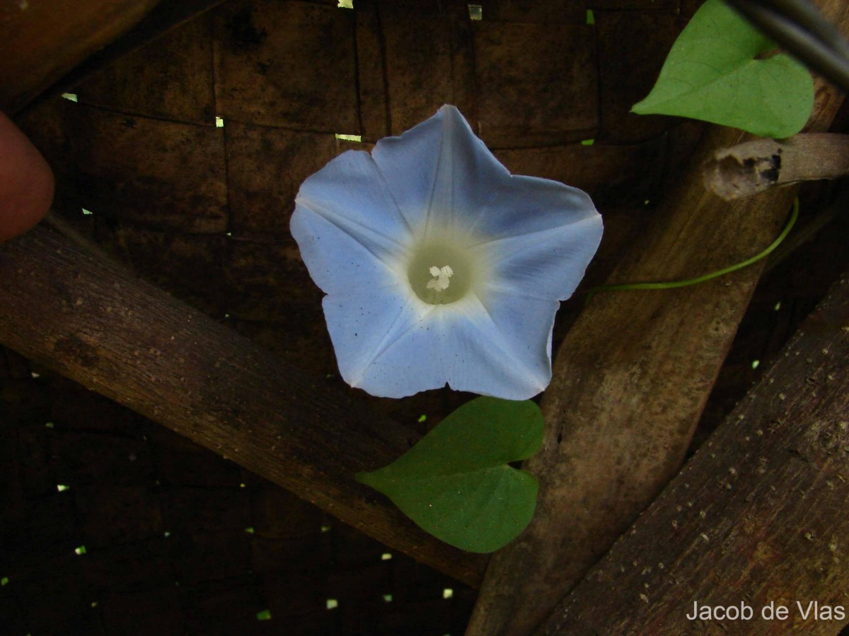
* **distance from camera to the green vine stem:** 20 centimetres
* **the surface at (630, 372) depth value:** 20 centimetres
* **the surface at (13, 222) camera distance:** 17 centimetres
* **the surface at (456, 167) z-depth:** 18 centimetres
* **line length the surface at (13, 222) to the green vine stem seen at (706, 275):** 11 centimetres
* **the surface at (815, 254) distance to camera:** 23 centimetres
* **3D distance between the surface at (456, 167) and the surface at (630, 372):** 5 centimetres
